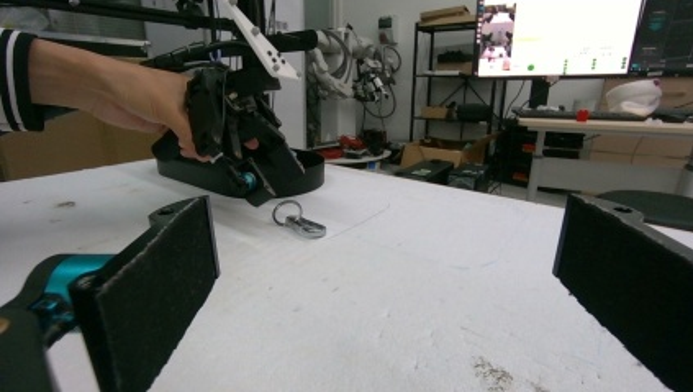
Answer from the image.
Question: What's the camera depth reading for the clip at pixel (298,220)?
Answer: about 13.6 in

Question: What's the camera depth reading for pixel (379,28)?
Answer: about 127.3 in

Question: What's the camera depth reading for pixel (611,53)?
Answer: about 55.0 in

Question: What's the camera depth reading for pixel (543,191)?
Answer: about 103.8 in

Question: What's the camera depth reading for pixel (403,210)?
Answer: about 15.3 in

